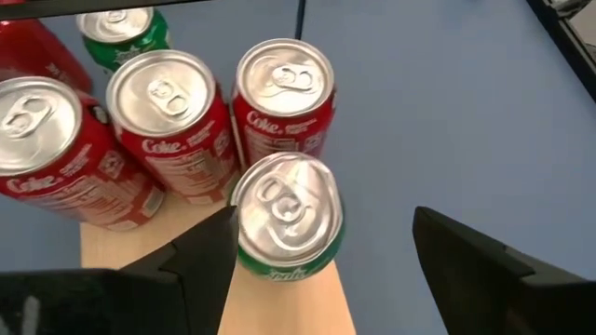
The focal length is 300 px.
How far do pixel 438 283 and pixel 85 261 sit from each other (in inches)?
10.24

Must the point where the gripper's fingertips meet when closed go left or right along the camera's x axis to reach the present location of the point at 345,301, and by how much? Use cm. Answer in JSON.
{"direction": "right", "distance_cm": 2.4}

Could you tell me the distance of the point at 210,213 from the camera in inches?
10.07

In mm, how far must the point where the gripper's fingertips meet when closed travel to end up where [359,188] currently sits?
226

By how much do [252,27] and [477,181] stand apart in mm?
336

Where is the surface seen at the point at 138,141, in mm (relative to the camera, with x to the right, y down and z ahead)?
(-86, -14, 157)

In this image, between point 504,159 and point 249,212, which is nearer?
point 249,212

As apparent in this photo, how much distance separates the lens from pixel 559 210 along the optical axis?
35.0 cm

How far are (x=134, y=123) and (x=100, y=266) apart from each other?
0.154m

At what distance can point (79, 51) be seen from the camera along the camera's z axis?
1.148 feet

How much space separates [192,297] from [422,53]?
0.432m

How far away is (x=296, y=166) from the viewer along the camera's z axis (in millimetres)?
149

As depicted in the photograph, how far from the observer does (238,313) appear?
0.770ft

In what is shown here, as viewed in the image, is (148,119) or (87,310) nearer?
(87,310)

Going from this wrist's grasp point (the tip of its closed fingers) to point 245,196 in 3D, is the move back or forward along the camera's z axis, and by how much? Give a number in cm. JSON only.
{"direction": "forward", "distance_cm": 3.5}

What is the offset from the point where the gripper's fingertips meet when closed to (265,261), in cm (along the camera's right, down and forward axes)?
(-2.7, 2.3, 2.7)

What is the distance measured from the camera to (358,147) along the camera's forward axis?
0.347m

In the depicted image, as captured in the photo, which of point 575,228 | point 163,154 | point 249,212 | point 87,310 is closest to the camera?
point 87,310

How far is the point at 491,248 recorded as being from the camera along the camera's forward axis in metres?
0.073

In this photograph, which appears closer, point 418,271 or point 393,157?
point 418,271

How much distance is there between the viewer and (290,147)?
182 mm

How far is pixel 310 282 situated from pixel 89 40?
251 millimetres

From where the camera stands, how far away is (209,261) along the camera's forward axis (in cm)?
7.6

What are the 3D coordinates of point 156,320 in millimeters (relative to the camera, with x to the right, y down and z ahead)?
(-27, 28, 55)

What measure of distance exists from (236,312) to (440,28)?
446mm

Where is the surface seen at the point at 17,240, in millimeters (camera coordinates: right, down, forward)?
(-262, 65, 274)

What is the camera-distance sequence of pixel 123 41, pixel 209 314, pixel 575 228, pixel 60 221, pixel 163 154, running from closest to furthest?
1. pixel 209 314
2. pixel 163 154
3. pixel 123 41
4. pixel 60 221
5. pixel 575 228
